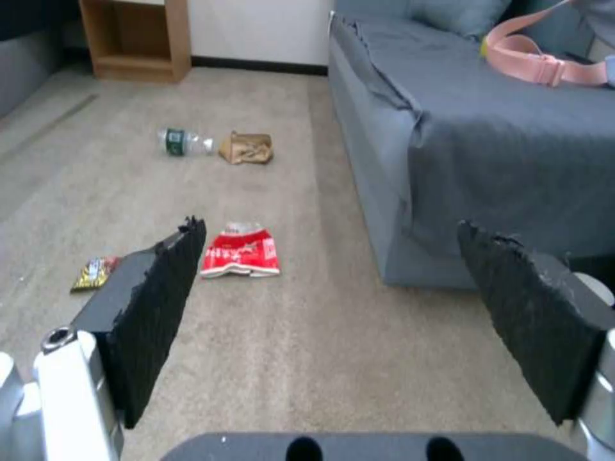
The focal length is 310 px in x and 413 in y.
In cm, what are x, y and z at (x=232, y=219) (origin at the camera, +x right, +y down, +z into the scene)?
(-20.2, -2.4, 83.6)

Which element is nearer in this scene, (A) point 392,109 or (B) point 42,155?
(A) point 392,109

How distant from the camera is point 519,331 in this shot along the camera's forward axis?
95 millimetres

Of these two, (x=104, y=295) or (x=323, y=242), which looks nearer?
(x=104, y=295)

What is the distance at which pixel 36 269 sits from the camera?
25.75 inches

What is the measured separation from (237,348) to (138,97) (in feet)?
4.059

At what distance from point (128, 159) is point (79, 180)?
0.152 meters

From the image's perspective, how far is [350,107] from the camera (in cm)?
98.4

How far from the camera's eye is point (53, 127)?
3.736 feet

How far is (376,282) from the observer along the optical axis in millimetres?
717

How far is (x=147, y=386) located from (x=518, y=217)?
2.094ft

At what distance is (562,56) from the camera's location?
3.127 ft

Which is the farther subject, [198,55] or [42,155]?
[198,55]

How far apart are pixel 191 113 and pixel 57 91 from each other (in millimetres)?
624

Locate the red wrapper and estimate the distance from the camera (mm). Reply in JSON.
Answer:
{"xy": [241, 252], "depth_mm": 708}

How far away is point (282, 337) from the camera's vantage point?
59.1cm

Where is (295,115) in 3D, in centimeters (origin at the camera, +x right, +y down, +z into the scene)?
(-6.0, -39.2, 141.3)

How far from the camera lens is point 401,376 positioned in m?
0.558
